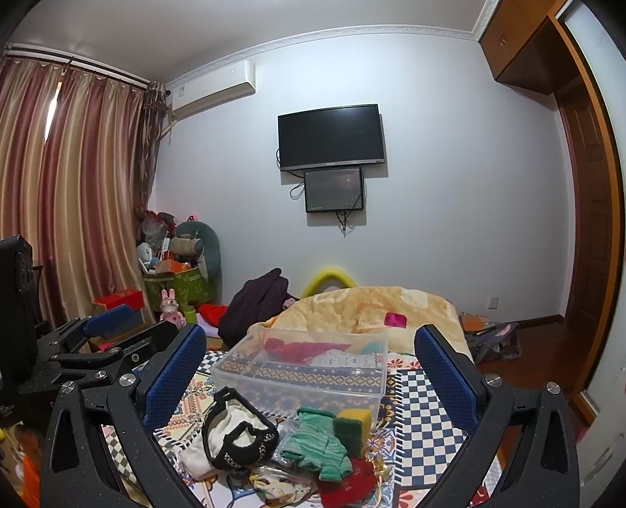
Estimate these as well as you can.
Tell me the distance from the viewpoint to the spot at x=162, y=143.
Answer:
roughly 6.4 ft
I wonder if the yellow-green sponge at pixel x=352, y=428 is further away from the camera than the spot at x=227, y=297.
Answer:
no
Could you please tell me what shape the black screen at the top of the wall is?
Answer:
Rectangular
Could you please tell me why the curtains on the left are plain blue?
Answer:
The curtains are not plain blue; they have reddish and beige stripes.
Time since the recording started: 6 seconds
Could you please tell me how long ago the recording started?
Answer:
The recording started 6 seconds ago.
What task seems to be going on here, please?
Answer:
The gripper seems to be tidying the small items on the patterned cloth, perhaps by putting them into the clear plastic bin.
